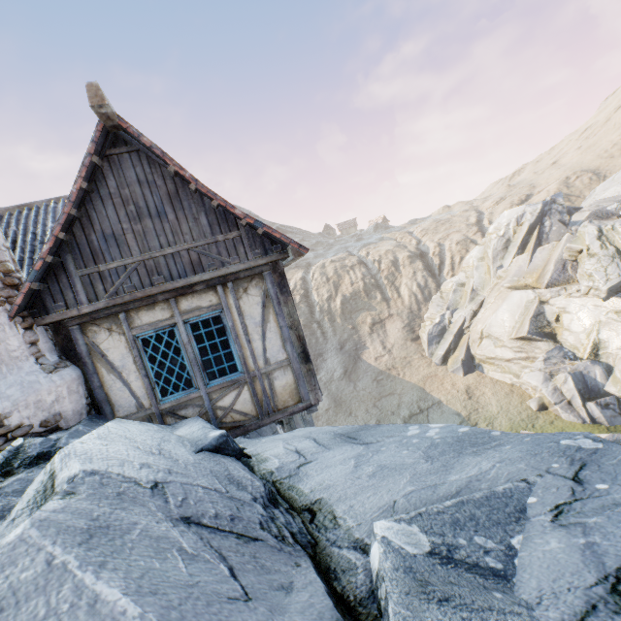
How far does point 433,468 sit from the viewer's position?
3.36 metres

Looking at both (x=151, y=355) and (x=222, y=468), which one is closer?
(x=222, y=468)

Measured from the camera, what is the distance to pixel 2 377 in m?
4.52

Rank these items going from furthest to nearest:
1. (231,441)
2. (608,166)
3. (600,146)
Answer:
1. (600,146)
2. (608,166)
3. (231,441)

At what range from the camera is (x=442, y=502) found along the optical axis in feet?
9.08

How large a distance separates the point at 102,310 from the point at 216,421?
2835 millimetres

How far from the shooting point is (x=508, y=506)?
2.50m

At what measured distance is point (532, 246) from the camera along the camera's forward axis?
25297mm

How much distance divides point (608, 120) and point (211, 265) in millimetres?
71177

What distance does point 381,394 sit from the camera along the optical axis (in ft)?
82.8

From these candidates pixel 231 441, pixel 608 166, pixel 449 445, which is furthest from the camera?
pixel 608 166

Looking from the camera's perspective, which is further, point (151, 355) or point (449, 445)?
point (151, 355)

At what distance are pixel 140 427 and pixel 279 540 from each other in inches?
106

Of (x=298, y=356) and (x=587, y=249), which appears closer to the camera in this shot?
(x=298, y=356)

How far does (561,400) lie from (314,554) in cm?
2103

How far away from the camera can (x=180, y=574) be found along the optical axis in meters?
1.98

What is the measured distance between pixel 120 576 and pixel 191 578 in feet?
1.37

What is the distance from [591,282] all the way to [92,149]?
25879 millimetres

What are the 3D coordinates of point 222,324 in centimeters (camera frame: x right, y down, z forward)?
(-167, 27, 590)

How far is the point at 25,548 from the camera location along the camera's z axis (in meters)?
1.91

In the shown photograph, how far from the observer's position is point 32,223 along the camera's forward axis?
694 centimetres

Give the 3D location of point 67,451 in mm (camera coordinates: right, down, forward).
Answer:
(-2414, 1402, 3084)

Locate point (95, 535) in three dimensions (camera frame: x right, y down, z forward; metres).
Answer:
(-1.43, 1.50, 2.07)
